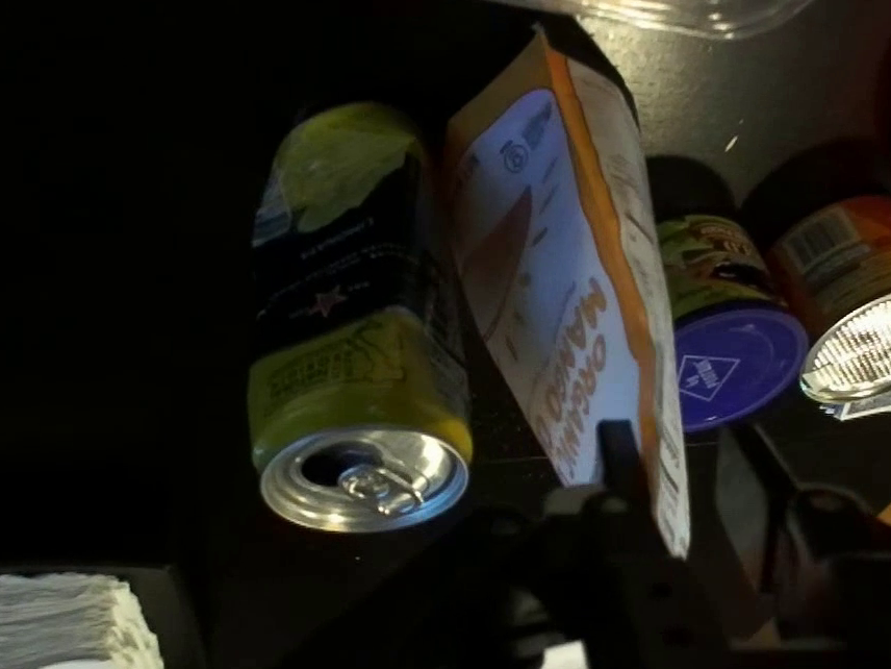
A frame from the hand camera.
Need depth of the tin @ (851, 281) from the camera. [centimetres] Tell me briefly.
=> In this image, the depth of the tin @ (851, 281) is roughly 33.3 centimetres.
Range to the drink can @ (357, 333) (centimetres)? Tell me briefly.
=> From the viewpoint of this photo, the drink can @ (357, 333) is 20.2 centimetres away.
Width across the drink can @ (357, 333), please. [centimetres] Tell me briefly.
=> The real width of the drink can @ (357, 333) is roughly 5.7 centimetres.
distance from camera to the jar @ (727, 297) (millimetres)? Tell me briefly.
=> From the viewpoint of this photo, the jar @ (727, 297) is 308 millimetres away.
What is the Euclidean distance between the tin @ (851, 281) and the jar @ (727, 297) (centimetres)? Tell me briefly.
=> The Euclidean distance from the tin @ (851, 281) to the jar @ (727, 297) measures 6.6 centimetres.
